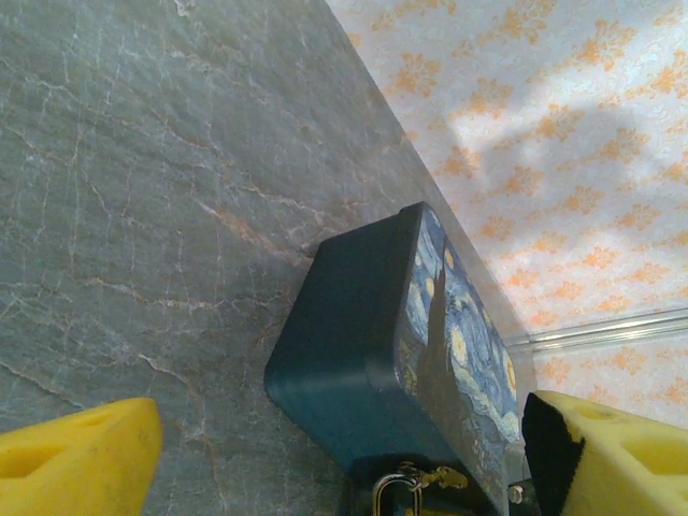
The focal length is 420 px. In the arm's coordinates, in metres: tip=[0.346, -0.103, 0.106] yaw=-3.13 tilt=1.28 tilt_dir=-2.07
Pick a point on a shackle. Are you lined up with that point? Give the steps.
Shackle: at (397, 489)
Going straight down, the gripper lands at: (101, 444)
Offset right in the picture ~ 0.137 m
Offset up in the picture ~ -0.010 m
Picture right, in the arm's axes = (cos(yaw), sin(yaw)) = (cos(-3.13), sin(-3.13)) = (-1.000, -0.012)
Picture up, in the arm's axes = (-sin(yaw), cos(yaw)) = (0.012, -1.000)
Move = offset right * picture right + offset up * picture up = 0.137 * (-1.000, -0.012) + (-0.010) * (0.012, -1.000) = (-0.137, 0.008) m
Target = tip + move = (0.346, -0.103) + (-0.137, 0.008) = (0.209, -0.095) m
Length of the move = sqrt((-0.137)**2 + 0.008**2) = 0.137 m
Lined up (within 0.02 m)? 0.137 >= 0.02, so no
